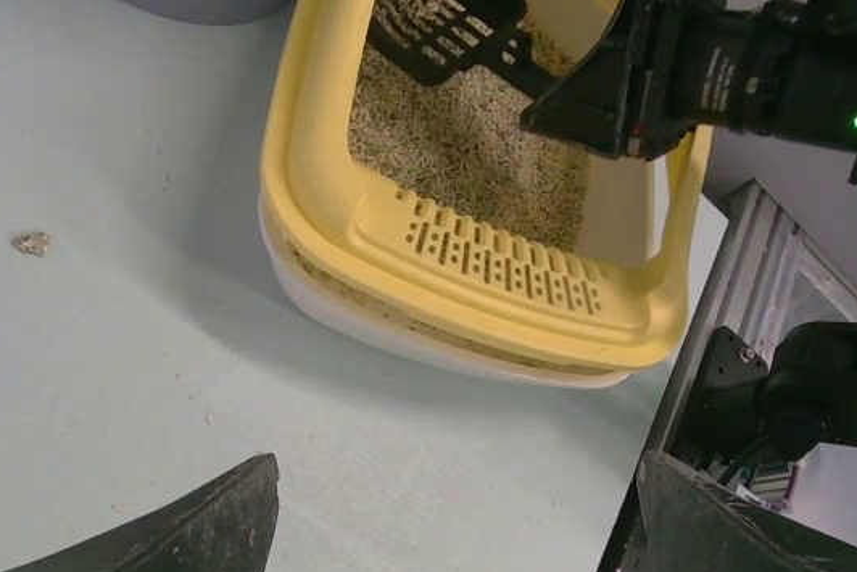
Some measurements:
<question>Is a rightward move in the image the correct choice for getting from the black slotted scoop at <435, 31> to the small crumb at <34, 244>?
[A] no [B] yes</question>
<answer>[A]</answer>
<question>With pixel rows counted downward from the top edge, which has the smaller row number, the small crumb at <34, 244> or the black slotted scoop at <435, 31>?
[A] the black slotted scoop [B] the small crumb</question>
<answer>[A]</answer>
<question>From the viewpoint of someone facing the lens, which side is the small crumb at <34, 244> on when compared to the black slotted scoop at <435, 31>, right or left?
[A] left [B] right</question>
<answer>[B]</answer>
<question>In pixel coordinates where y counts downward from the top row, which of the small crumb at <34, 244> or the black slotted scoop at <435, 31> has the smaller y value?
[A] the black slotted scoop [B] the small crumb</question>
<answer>[A]</answer>
